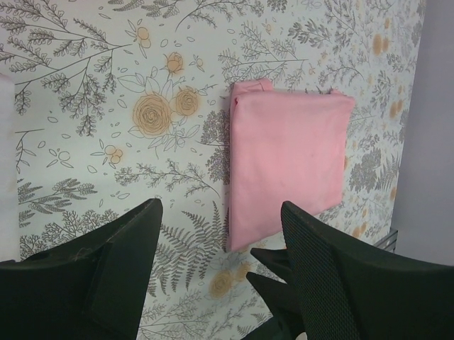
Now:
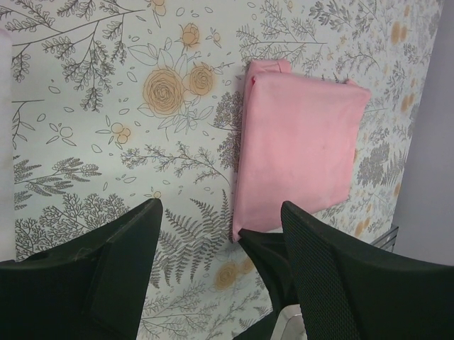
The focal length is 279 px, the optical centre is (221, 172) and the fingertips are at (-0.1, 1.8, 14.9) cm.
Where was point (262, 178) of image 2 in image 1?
[252, 188]
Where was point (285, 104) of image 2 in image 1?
[269, 119]
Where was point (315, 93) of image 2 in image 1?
[299, 105]
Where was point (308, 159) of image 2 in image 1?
[296, 168]
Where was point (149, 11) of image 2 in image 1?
[135, 45]
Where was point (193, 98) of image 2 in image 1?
[180, 118]
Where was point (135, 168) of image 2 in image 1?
[128, 185]
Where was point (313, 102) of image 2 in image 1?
[297, 115]
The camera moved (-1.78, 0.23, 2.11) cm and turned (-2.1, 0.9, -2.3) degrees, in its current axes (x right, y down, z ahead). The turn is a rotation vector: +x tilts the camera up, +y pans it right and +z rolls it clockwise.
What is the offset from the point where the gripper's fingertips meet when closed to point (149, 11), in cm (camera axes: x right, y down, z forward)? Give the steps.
Same point in image 1: (135, 45)
Lens distortion: small
Corrected for the turn = (135, 45) rotated by (2.1, -0.9, 2.3) degrees = (134, 28)
Disparity in y = 28 - 11 = 17 px
Pixels from centre = 28 - 172 = -144 px
Depth = (focal length · move down - pixels from centre · move ahead) / disparity = (279 · 0.23 - (-144) · 2.11) / 17 = (64.17 - (-303.84)) / 17 = 368.01 / 17 = 21.6 cm
Right of the camera ≈ -5.7 cm
Down from the camera ≈ -12.6 cm
Offset = (right, down, depth) - fingertips = (-5.7, -12.6, 21.6) - (-0.1, 1.8, 14.9) = (-5.6, -14.4, 6.7) cm
Would the fingertips close on that exact spot? no
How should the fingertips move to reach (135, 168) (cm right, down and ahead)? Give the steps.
Same point in image 1: (128, 185)
Lens distortion: small
Corrected for the turn = (128, 185) rotated by (2.1, -0.9, 2.3) degrees = (123, 171)
Disparity in x = 123 - 135 = -12 px
Pixels from centre = 123 - 221 = -98 px
Depth = (focal length · move right - pixels from centre · move ahead) / disparity = (279 · (-1.78) - (-98) · 2.11) / (-12) = (-496.62 - (-206.78)) / (-12) = -289.84 / (-12) = 24.2 cm
Right of the camera = (x - centre x) · depth / focal length = (135 - 221) · 24.2 / 279 = -7.5 cm
Down from the camera = (y - centre y) · depth / focal length = (168 - 172) · 24.2 / 279 = -0.3 cm
Offset = (right, down, depth) - fingertips = (-7.5, -0.3, 24.2) - (-0.1, 1.8, 14.9) = (-7.4, -2.1, 9.3) cm
Would the fingertips close on that exact spot? no
